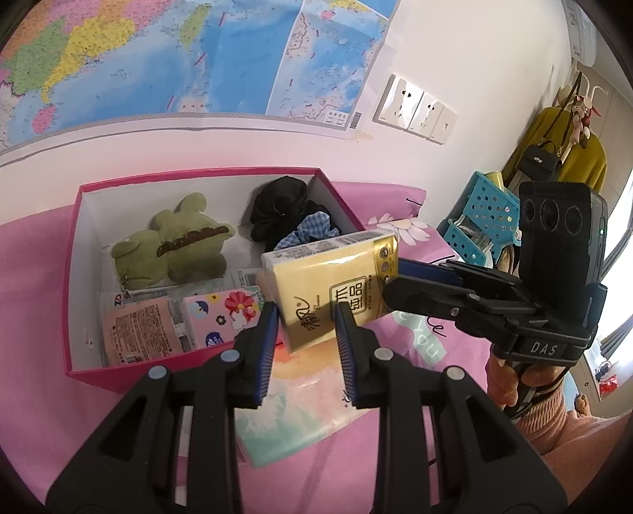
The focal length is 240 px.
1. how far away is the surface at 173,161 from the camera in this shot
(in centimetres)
24.6 centimeters
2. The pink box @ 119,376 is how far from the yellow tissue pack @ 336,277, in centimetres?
14.6 centimeters
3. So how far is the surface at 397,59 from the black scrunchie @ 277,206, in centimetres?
28.9 centimeters
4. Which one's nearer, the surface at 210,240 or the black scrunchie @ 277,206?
The surface at 210,240
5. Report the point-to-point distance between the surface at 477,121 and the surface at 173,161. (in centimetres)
69.4 centimeters
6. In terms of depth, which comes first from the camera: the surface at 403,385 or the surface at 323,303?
The surface at 403,385
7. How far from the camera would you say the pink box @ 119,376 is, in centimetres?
10.1 centimeters
